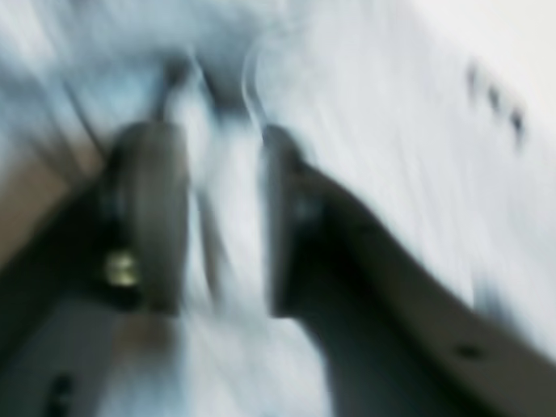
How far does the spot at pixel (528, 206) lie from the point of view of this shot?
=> 22.9 centimetres.
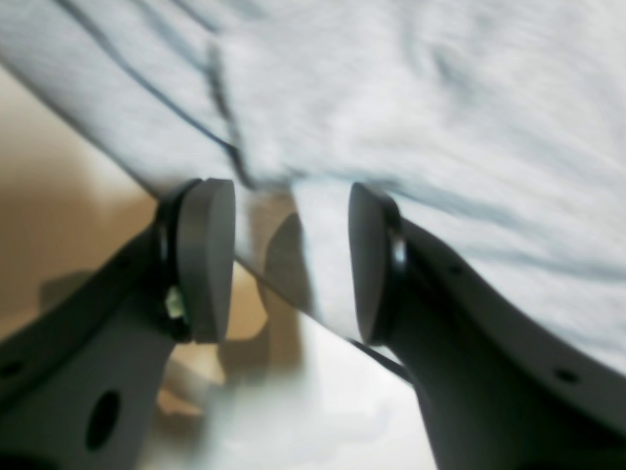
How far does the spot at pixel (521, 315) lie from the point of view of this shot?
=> 6.9 centimetres.
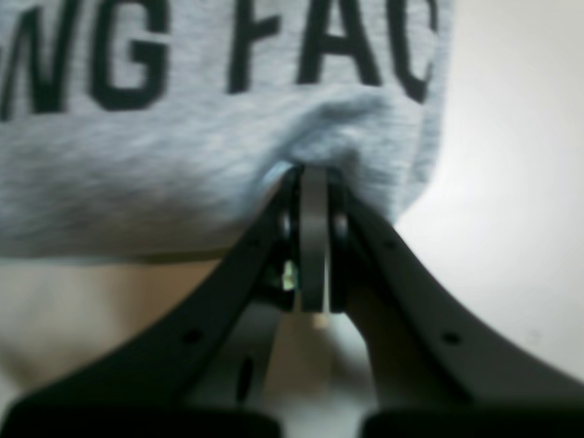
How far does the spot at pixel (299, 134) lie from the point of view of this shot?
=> 11.6 centimetres.
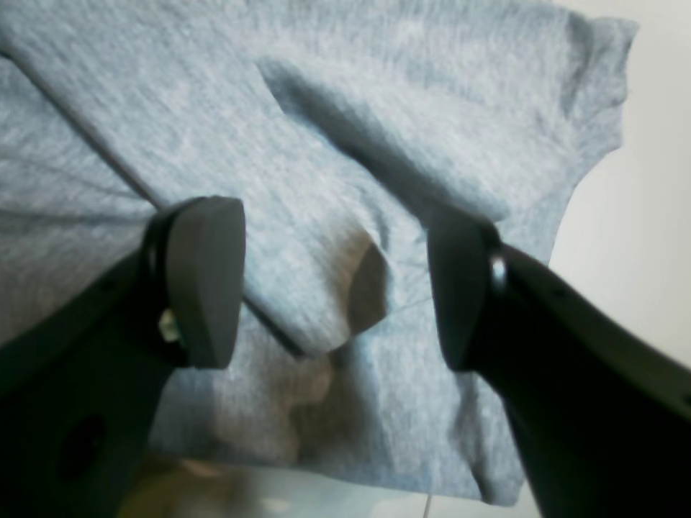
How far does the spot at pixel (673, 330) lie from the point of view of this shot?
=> 22.8 centimetres.
